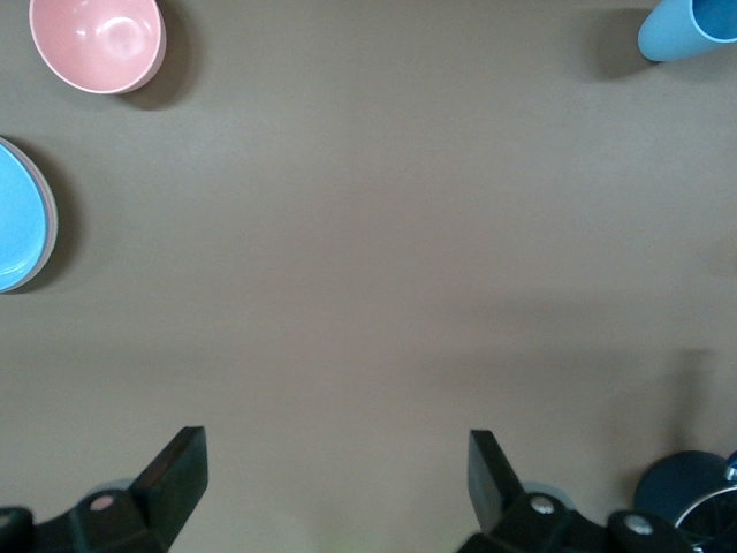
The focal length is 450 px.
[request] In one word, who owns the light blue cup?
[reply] Unknown.
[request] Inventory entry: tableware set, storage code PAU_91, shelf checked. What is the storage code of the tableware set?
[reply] The storage code of the tableware set is PAU_91.
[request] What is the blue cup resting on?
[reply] The blue cup is resting on a plain grey surface.
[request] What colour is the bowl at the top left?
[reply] The bowl at the top left is pink.
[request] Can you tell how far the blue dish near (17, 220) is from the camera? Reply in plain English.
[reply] Looking through the camera, the blue dish near (17, 220) is about 54.7 centimeters away.
